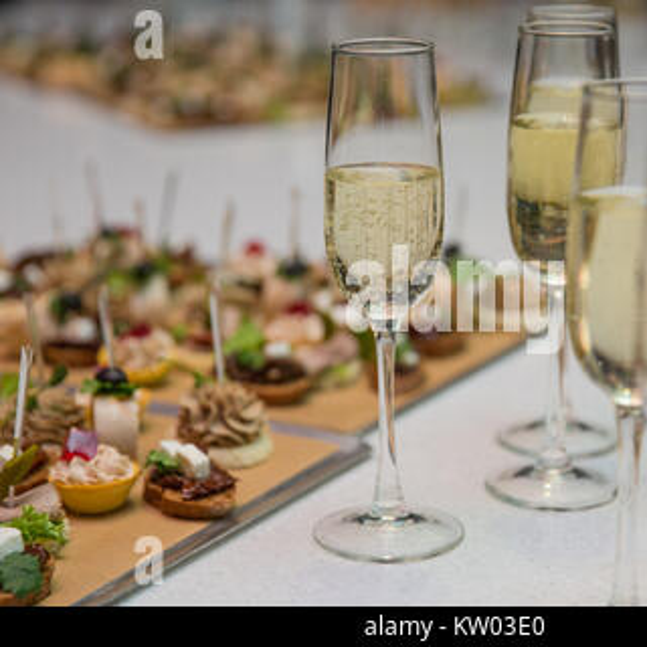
Operator: Which would be longer on a tape measure, the glass of sparkling wine located at (x=383, y=257) or the bread slice located at (x=189, y=508)?
Robot: By real-world size, the winner out of the glass of sparkling wine located at (x=383, y=257) and the bread slice located at (x=189, y=508) is the glass of sparkling wine.
Operator: Determine the distance from the bread slice located at (x=189, y=508) to the small tartlet located at (x=98, y=494).
Robot: Between the bread slice located at (x=189, y=508) and the small tartlet located at (x=98, y=494), the distance is 0.042 metres.
Operator: Please report the distance between the lens and the glass of sparkling wine located at (x=383, y=257).
Robot: The picture puts the glass of sparkling wine located at (x=383, y=257) at a depth of 0.907 metres.
